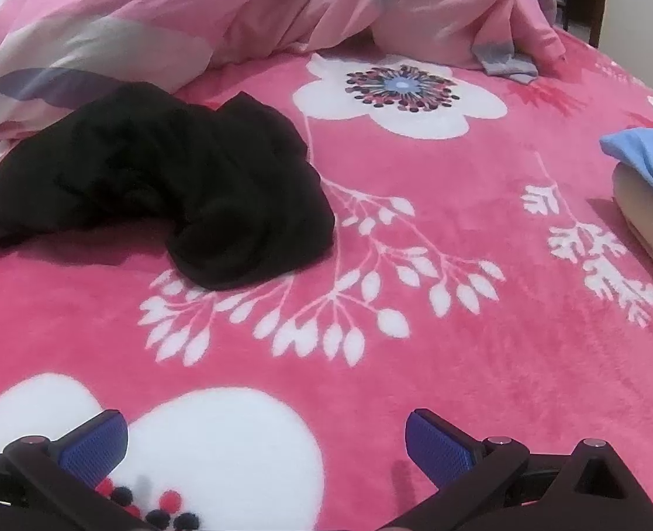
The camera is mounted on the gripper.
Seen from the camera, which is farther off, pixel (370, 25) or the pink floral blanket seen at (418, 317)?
pixel (370, 25)

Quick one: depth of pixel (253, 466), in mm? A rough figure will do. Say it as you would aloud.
one hundred sixty-eight millimetres

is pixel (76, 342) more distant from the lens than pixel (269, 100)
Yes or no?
no

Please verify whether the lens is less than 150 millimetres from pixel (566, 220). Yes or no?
no

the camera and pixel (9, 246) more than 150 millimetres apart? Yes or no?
yes

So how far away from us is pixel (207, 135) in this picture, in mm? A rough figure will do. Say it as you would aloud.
two hundred sixty-three millimetres

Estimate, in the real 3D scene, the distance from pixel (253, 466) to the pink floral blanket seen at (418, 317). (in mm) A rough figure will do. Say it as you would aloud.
one hundred fourteen millimetres

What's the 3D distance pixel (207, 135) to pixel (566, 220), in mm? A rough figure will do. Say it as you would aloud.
two hundred sixty-two millimetres

